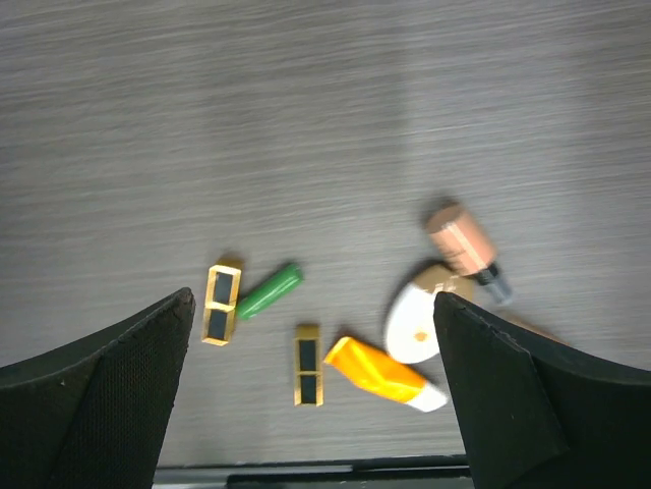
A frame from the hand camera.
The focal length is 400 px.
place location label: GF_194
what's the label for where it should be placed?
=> GF_194
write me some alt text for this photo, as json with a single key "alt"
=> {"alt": "small colourful items scattered on a grey streaky surface, seen between two dark gripper fingers"}
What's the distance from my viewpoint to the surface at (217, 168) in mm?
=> About 334 millimetres.
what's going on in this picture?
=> a view from a gripper with two dark fingers, looking down at a grey wood-grain surface with a few small items on it, including a green tube, an orange tube with a white end and two gold pieces with dark panels.
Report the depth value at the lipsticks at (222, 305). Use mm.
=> 346 millimetres from the camera.
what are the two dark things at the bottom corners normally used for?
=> gripping and picking things up
